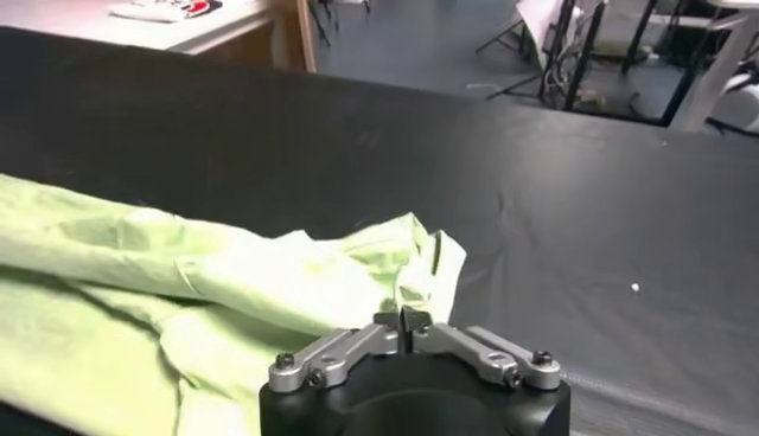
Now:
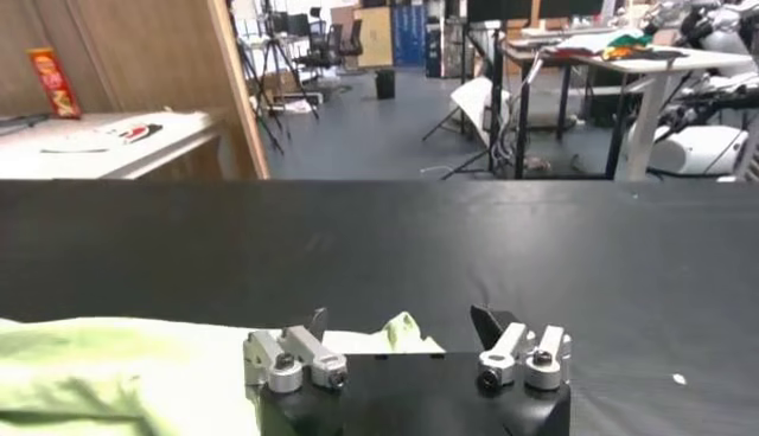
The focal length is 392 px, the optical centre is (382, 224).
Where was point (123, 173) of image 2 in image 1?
[185, 48]
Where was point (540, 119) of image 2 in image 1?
[609, 46]
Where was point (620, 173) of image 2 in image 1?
[678, 120]
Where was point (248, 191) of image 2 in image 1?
[301, 84]
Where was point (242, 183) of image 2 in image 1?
[295, 74]
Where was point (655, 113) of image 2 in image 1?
[737, 58]
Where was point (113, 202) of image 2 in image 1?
[183, 76]
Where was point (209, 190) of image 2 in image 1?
[269, 78]
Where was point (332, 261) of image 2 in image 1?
[378, 159]
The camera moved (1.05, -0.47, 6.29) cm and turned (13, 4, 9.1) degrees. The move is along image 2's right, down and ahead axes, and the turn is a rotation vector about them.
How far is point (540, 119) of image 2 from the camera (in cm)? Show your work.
In image 1: (609, 46)
Lens distortion: small
Without the rotation = (609, 46) rotated by (-13, -4, -9.1) degrees = (537, 121)
Disparity in x = 537 - 540 = -3 px, too small to triangulate
Estimated depth ~ 345.6 cm
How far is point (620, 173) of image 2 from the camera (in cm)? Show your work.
In image 1: (678, 120)
Lens distortion: small
Without the rotation = (678, 120) rotated by (-13, -4, -9.1) degrees = (614, 175)
Disparity in x = 614 - 620 = -6 px, too small to triangulate
Estimated depth ~ 241.9 cm
